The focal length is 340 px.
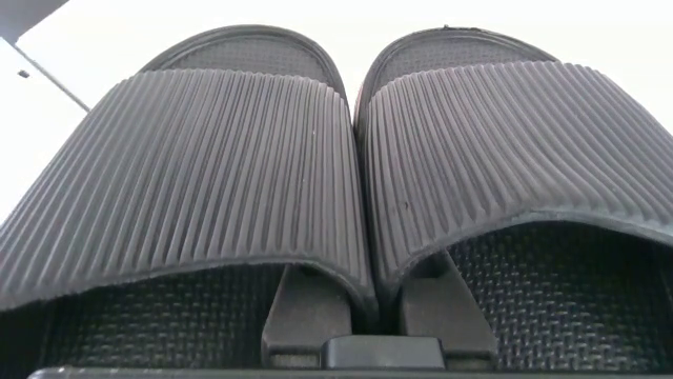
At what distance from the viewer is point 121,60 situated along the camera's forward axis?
1.171 feet

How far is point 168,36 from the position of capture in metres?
0.36
